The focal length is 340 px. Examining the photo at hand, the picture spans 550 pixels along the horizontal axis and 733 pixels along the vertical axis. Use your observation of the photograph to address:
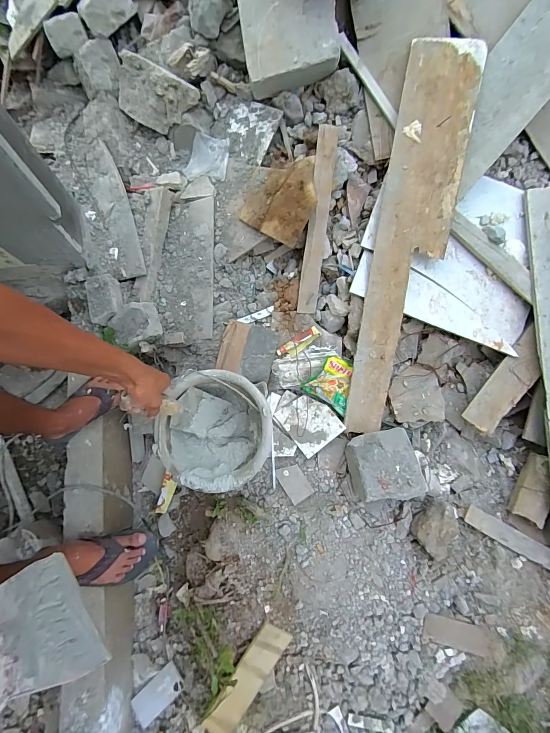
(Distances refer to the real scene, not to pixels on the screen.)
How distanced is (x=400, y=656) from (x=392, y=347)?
742 mm

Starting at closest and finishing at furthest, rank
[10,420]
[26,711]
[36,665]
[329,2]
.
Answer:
[36,665] < [10,420] < [329,2] < [26,711]

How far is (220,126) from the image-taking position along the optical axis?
3.210 feet

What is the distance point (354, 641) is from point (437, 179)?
1119mm

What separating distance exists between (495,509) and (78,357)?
1.020m

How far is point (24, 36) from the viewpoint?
3.147ft

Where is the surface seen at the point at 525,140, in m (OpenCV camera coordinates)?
(0.636, -0.574, 0.871)

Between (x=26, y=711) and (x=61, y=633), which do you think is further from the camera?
(x=26, y=711)

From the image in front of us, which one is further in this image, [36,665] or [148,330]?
[148,330]

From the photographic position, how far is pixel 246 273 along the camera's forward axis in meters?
0.981

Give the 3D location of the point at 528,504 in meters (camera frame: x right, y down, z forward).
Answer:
(0.631, 0.343, 0.855)

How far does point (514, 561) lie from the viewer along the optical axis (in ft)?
2.793

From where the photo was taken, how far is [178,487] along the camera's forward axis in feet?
3.392

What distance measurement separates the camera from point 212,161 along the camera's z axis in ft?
3.171

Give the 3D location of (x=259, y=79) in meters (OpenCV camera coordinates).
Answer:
(-0.038, -0.713, 0.853)

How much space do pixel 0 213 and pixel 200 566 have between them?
3.136 ft

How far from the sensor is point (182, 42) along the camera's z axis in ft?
3.017

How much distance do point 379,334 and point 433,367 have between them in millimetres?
173

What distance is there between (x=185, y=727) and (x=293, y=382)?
904 mm

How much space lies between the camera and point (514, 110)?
816mm

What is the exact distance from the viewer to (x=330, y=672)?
2.693ft

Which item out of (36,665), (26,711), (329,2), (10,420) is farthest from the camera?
(26,711)

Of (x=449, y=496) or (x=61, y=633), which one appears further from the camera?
(x=449, y=496)
